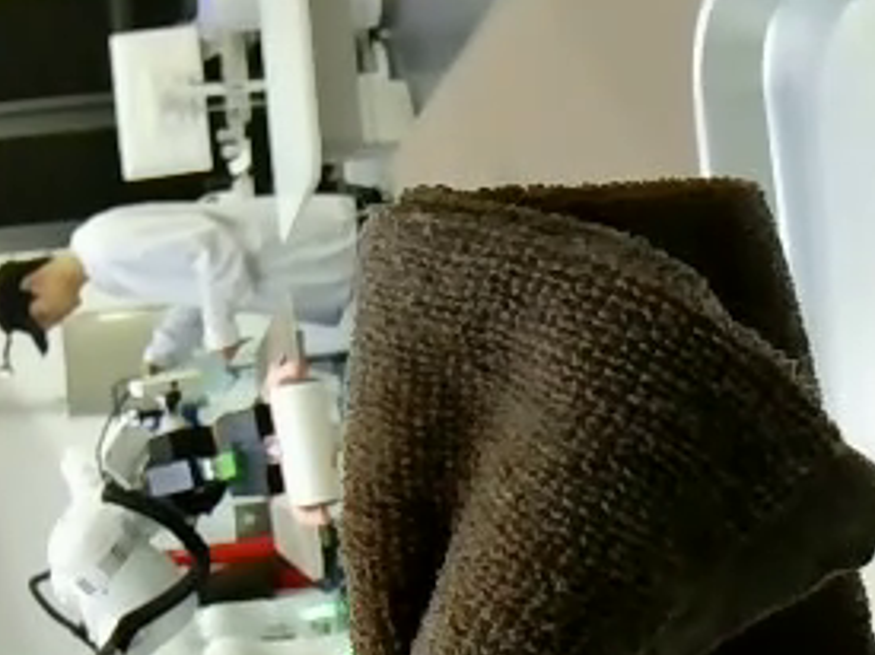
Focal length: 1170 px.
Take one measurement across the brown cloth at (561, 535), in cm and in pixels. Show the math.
Physical size ≈ 6.5 cm
Opposite edges: (345, 521), (869, 557)
Size in pixels = √((869 - 345)² + (557 - 521)²) = 525 px
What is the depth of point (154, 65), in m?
4.851
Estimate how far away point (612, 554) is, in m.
0.122
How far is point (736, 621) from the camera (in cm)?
13.0
